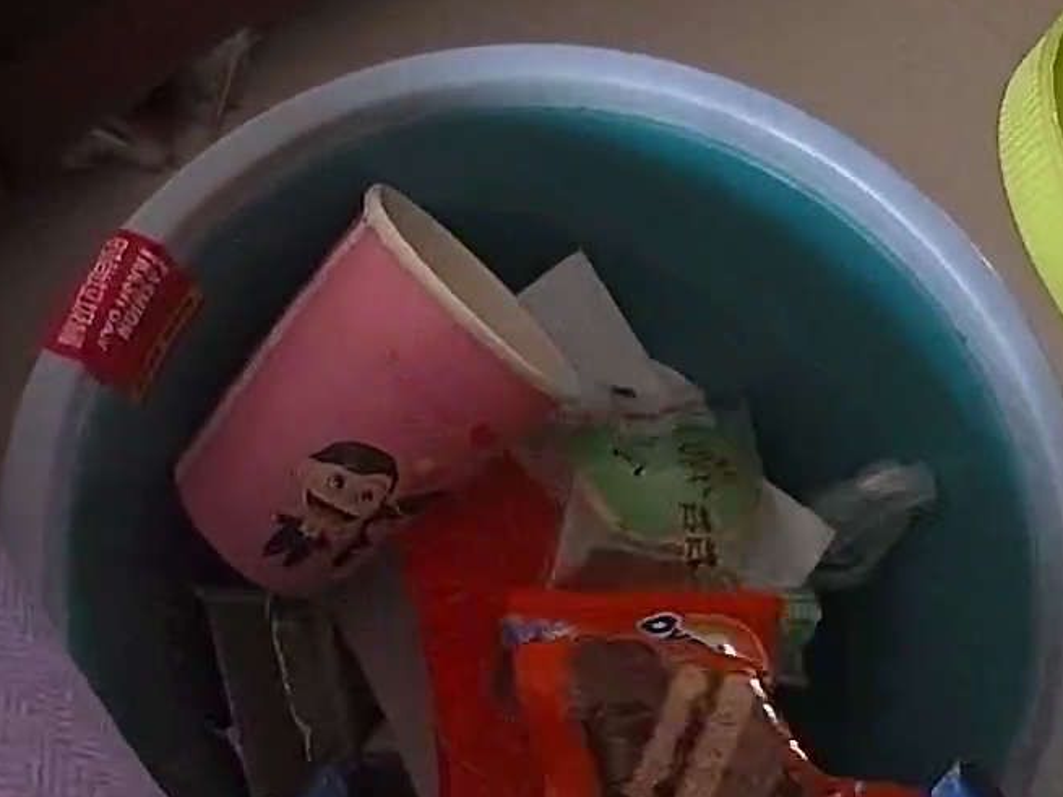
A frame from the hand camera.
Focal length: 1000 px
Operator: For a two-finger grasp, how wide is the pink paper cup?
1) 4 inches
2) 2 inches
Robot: 2) 2 inches
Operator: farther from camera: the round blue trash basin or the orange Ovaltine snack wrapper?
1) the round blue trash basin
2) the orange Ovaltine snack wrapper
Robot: 1) the round blue trash basin
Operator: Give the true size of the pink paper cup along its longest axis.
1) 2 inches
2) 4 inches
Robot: 2) 4 inches
